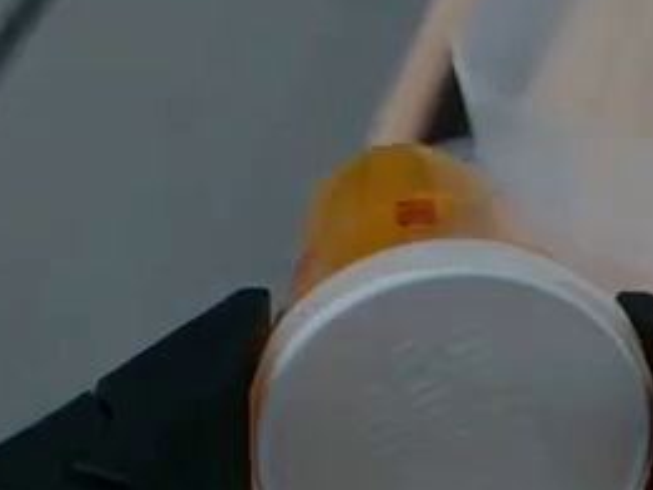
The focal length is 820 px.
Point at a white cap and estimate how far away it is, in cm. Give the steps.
Location: (453, 390)
Endpoints: (257, 425), (651, 425)
Size in pixels = 651 - 257 = 394 px
Actual size ≈ 4.0 cm
Distance = focal length · actual size / size in pixels = 820 · 4.0 / 394 = 8.3 cm
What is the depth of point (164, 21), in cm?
144.8
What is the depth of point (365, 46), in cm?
138.9
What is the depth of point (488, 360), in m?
0.079
